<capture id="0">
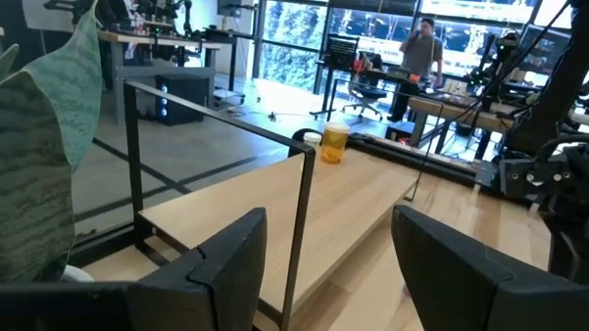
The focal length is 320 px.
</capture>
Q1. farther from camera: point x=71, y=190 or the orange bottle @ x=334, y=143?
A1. orange bottle @ x=334, y=143

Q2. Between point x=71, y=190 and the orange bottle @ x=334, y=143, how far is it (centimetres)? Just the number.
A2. 45.8

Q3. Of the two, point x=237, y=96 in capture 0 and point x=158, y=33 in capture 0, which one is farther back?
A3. point x=237, y=96 in capture 0

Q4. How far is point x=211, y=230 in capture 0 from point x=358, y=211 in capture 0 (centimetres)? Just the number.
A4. 19.2

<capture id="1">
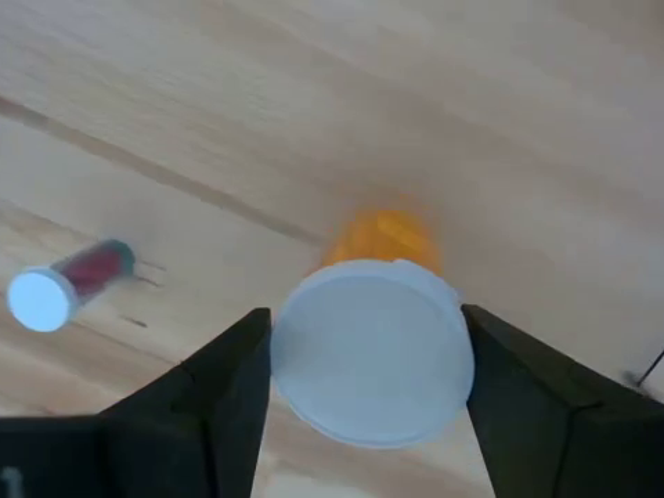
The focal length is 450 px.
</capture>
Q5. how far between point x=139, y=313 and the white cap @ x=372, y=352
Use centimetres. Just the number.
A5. 18.9

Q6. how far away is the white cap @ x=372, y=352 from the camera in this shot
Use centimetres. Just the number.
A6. 9.9

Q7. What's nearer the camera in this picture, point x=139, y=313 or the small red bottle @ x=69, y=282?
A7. small red bottle @ x=69, y=282

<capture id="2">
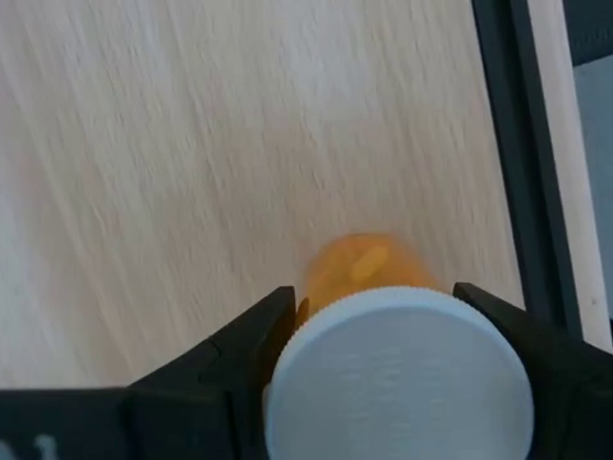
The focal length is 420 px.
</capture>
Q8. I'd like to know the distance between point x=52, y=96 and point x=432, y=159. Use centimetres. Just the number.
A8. 11.4

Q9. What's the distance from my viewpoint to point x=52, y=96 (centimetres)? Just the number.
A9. 12.3

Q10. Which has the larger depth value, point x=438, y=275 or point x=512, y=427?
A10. point x=438, y=275

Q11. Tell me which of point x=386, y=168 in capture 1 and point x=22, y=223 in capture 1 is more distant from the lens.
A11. point x=22, y=223 in capture 1

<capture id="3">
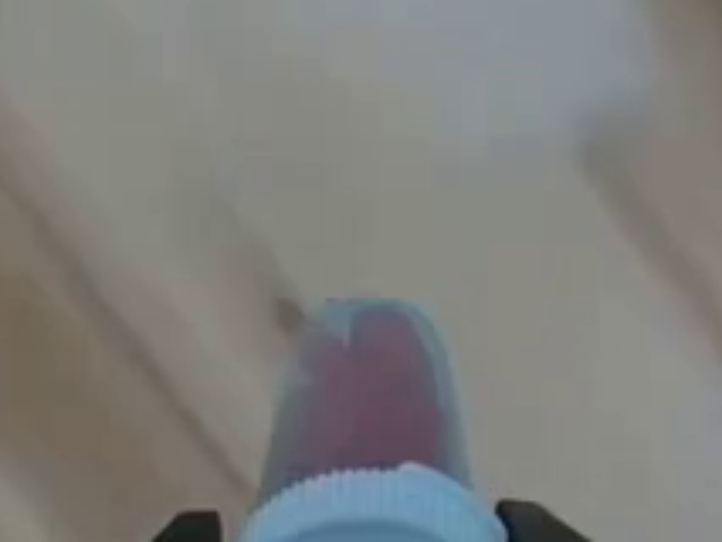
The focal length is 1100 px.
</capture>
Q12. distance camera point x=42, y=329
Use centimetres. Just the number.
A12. 18.2

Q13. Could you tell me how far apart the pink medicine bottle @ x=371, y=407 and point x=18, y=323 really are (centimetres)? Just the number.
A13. 9.2

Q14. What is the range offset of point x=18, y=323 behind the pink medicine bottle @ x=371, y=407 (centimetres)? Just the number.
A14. 7.0

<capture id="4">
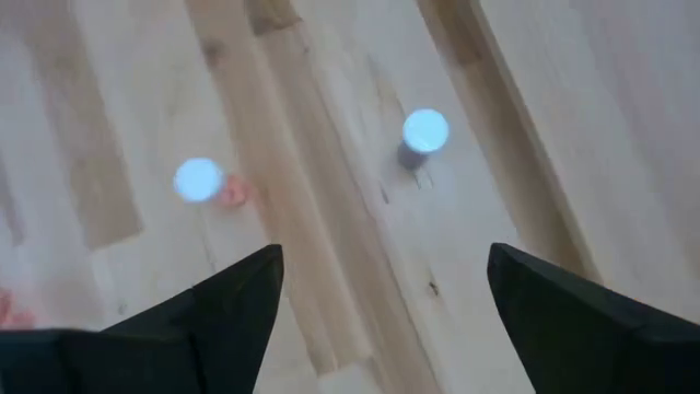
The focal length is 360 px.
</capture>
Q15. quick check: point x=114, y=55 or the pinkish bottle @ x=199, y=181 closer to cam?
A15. pinkish bottle @ x=199, y=181

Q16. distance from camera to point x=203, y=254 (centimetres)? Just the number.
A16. 26.8

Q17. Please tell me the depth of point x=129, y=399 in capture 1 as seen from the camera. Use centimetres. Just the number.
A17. 6.2

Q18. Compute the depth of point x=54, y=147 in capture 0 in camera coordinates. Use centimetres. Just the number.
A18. 10.1

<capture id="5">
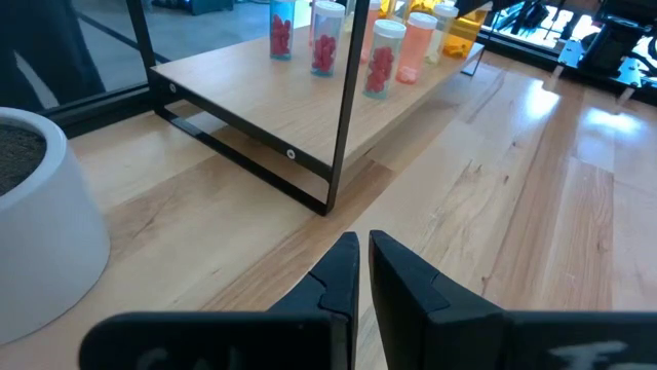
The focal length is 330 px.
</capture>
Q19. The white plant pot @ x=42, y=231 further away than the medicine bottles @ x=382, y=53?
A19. No.

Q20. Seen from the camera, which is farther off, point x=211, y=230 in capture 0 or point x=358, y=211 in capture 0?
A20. point x=358, y=211 in capture 0

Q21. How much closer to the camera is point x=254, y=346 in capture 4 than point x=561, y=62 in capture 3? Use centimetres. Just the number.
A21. 9.9

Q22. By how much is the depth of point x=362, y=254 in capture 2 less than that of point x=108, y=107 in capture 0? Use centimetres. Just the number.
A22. 303.5

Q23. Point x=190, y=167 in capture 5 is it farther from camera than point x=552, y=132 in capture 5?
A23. No.

